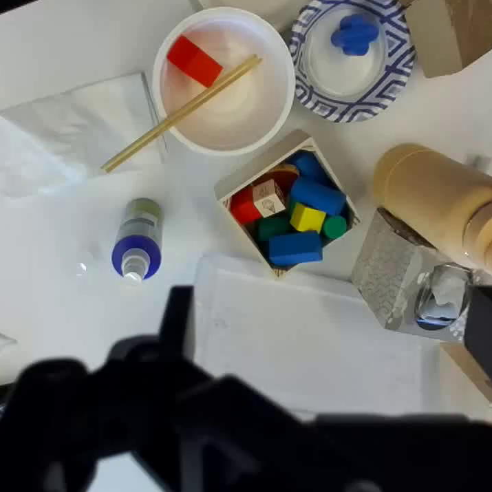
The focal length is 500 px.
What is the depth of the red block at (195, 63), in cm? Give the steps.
Physical size ≈ 6.0 cm
Edge pixels: (172, 46), (216, 79)
Size in the image = √((216 - 172)² + (79 - 46)²) = 55 px
Distance = focal length · physical size / size in the image = 500 · 6.0 / 55 = 54.5 cm
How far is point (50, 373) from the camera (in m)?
0.105
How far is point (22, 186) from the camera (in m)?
0.609
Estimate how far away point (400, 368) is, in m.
0.714
